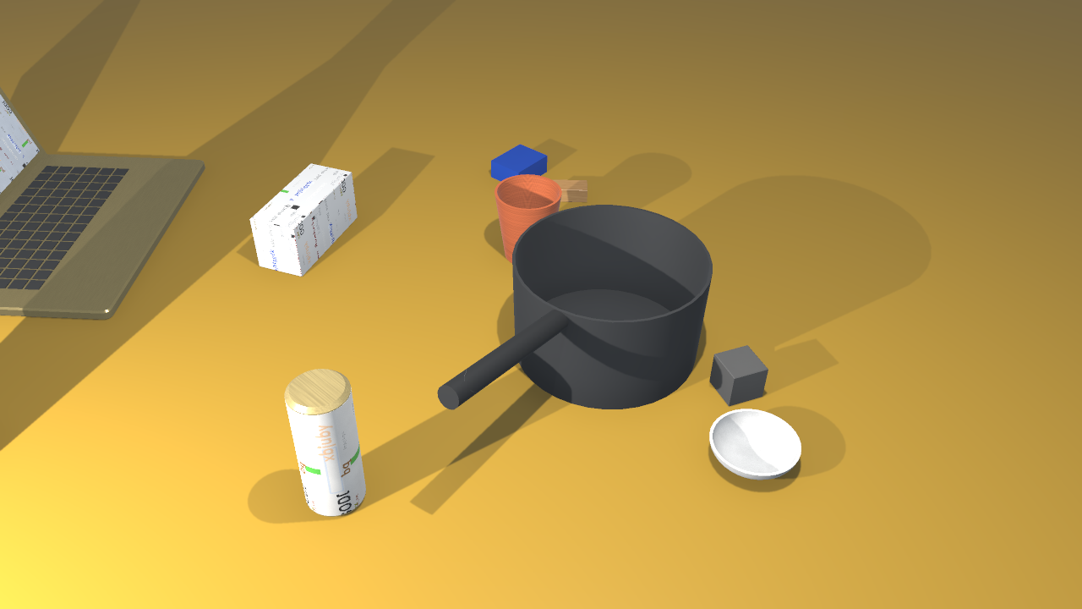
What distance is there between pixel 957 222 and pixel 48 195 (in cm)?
116.6

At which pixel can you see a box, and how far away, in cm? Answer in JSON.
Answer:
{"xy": [304, 219], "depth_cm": 107.8}

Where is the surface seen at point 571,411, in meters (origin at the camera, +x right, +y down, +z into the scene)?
(0.030, 0.106, 0.938)

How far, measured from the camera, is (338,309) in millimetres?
1055

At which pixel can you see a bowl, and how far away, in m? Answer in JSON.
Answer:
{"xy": [755, 444], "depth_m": 0.902}

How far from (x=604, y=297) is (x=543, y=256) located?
0.097 meters

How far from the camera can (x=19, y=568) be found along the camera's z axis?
783 mm

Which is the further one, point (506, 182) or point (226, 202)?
point (226, 202)

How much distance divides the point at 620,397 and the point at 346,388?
0.288 m

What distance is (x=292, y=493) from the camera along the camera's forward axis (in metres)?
0.850

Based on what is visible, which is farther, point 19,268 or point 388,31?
point 388,31

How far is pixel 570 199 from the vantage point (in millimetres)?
1236

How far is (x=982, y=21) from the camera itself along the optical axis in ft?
5.743

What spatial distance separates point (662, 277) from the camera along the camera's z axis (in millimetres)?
1046

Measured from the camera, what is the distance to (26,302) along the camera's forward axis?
1037 mm

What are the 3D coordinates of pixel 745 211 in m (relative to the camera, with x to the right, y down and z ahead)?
(0.266, -0.122, 1.230)

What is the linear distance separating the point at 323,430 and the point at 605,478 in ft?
0.873

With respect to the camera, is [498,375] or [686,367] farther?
[686,367]

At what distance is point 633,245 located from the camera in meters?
1.044
